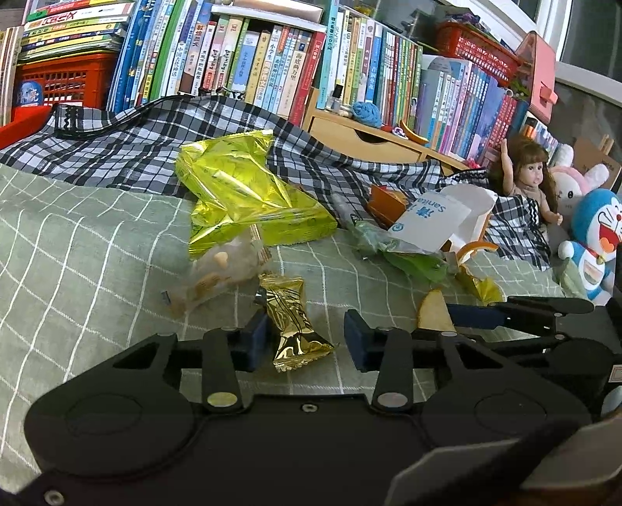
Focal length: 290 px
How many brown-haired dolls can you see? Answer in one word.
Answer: One
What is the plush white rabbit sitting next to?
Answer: The rabbit is next to the brown-haired doll and the blue cat toy.
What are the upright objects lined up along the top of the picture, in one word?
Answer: Books
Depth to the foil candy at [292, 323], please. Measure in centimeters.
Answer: 15.1 cm
